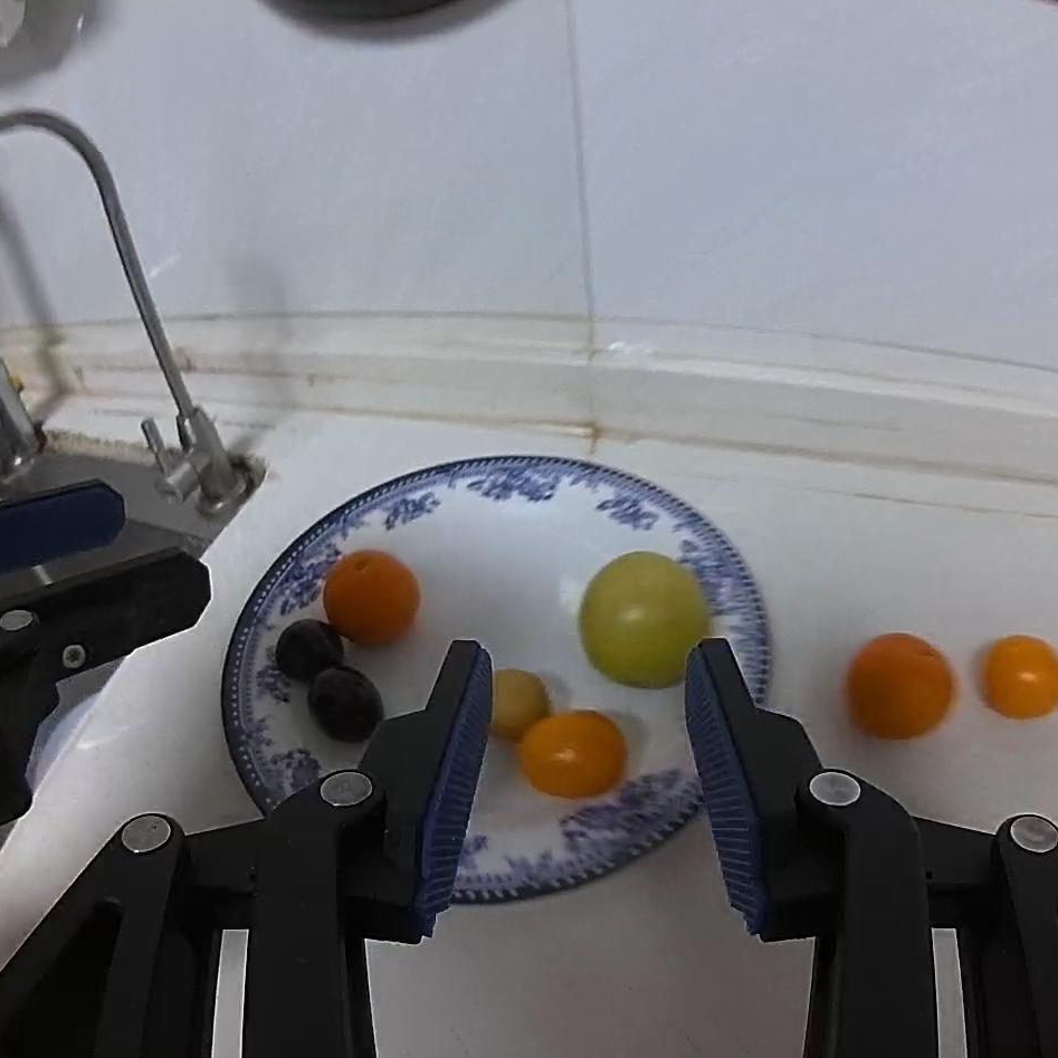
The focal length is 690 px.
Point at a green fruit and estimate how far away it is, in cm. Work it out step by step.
Location: (642, 615)
Opposite edges: (609, 676), (676, 561)
Size in pixels = √((676 - 609)² + (676 - 561)²) = 133 px
Real size ≈ 4.6 cm
Distance = focal length × real size / size in pixels = 690 × 4.6 / 133 = 23.9 cm
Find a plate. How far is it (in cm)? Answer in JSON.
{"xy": [506, 540], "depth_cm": 30.6}
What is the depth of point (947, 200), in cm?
26.0
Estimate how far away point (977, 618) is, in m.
0.254
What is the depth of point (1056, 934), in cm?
4.6
